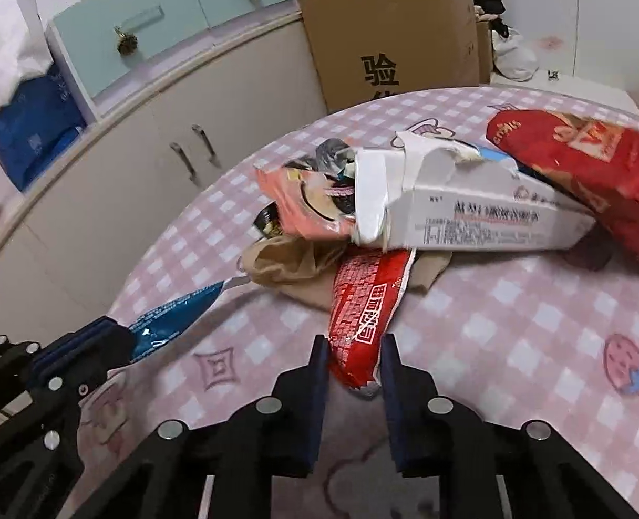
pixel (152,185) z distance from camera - 24.4 inches.
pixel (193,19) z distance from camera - 24.3 inches.
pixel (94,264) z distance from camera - 21.5 inches.
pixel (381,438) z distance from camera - 4.3 inches.
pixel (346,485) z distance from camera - 4.0 inches.
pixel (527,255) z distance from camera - 5.5 inches.
